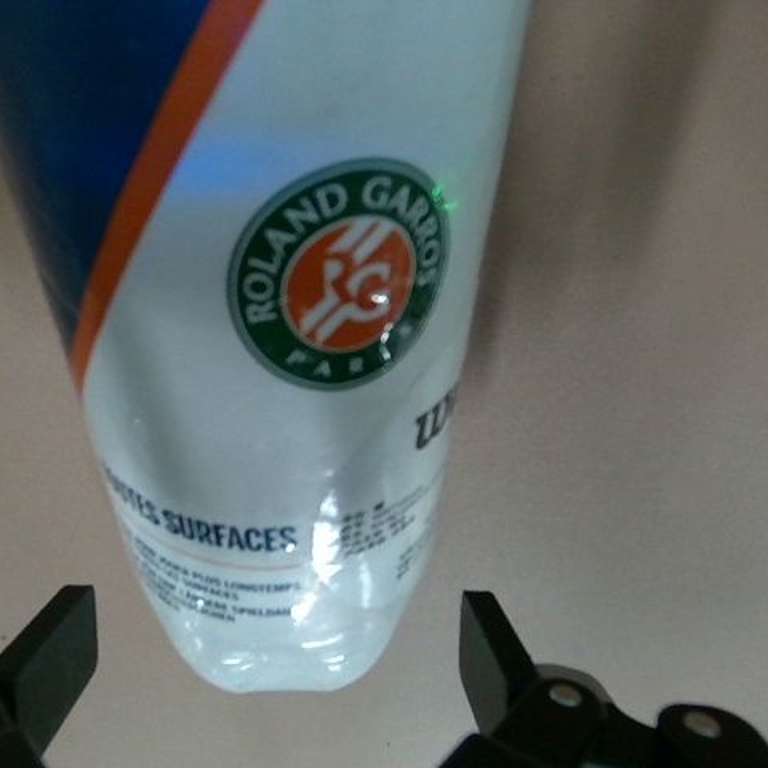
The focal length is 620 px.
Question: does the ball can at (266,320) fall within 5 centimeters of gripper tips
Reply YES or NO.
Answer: NO

